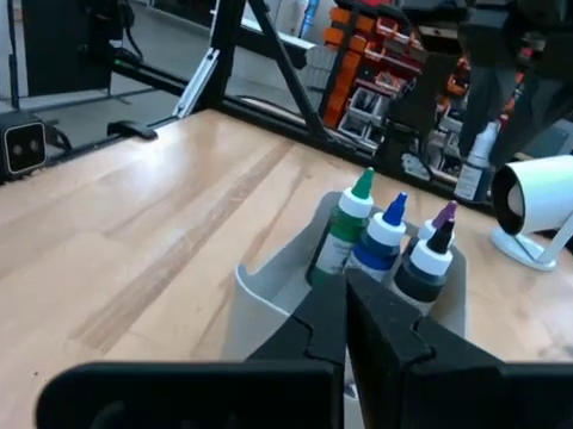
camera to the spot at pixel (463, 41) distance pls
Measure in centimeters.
Its depth is about 23.1 cm.
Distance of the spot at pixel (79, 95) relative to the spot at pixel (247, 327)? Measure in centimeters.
That's roughly 317.9 cm.
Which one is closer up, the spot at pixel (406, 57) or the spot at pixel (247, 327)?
The spot at pixel (247, 327) is nearer the lens.
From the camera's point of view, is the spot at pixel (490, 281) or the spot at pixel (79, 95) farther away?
The spot at pixel (79, 95), by depth.
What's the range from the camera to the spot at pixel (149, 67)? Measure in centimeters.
77.9 cm, roughly.
